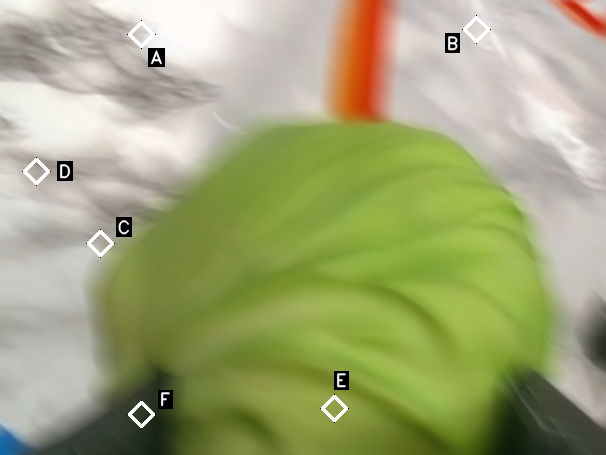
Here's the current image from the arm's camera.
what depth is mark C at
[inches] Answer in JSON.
{"result_in": 15.6}

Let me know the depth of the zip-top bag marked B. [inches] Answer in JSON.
{"result_in": 24.9}

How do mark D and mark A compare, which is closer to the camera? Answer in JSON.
{"result": "mark D"}

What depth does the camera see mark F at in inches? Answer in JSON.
{"result_in": 4.9}

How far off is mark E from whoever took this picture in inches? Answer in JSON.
{"result_in": 4.8}

